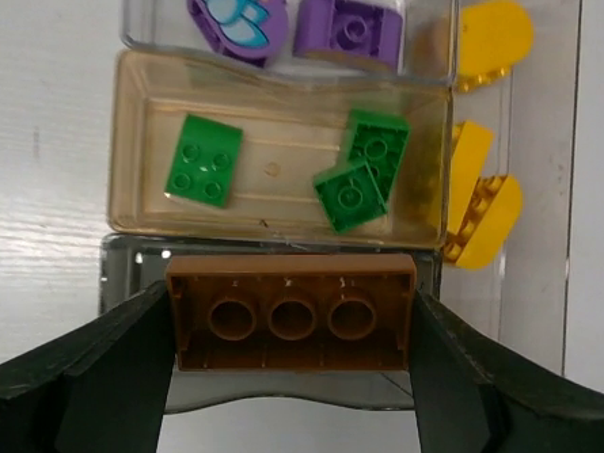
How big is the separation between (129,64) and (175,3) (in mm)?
85

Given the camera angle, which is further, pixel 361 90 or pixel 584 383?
pixel 584 383

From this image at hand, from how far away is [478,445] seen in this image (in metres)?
0.08

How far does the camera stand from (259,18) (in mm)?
276

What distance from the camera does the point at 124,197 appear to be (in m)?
0.24

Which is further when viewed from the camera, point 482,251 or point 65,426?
point 482,251

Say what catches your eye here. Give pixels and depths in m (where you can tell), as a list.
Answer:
- orange-brown lego (291,313): 0.140 m
- tan bin (272,227)

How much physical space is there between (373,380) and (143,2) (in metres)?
0.23

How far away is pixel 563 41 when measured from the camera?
29.6cm

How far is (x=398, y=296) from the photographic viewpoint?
0.453 ft

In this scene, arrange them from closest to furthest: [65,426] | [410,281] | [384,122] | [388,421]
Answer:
[65,426] < [410,281] < [384,122] < [388,421]

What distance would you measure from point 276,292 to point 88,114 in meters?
0.20

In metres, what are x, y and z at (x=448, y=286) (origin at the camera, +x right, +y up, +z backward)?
(0.093, -0.038, -0.333)

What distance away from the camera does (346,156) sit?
0.965 ft

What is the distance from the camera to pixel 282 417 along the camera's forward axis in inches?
12.22

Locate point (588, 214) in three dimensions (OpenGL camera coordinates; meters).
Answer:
(0.194, 0.008, -0.355)

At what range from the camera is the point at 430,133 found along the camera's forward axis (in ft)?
0.91

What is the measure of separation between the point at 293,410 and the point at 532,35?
10.26 inches
